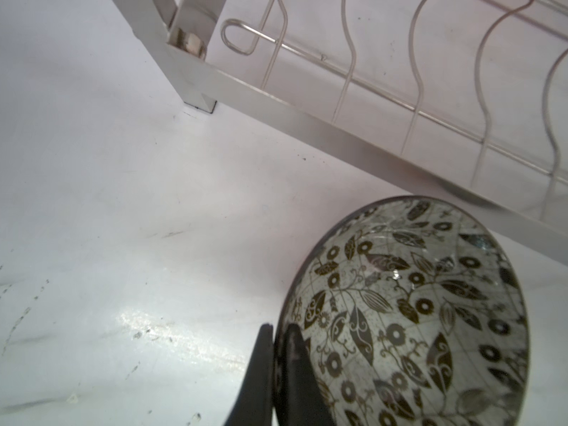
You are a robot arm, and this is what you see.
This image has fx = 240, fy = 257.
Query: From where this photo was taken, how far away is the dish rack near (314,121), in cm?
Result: 9.1 centimeters
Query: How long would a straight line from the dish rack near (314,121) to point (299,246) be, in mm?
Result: 84 millimeters
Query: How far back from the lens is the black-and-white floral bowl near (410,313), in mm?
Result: 141 millimeters
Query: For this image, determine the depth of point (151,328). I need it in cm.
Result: 14.9 centimeters
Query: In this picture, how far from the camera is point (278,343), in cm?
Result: 8.7 centimeters
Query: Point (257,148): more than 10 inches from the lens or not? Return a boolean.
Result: False
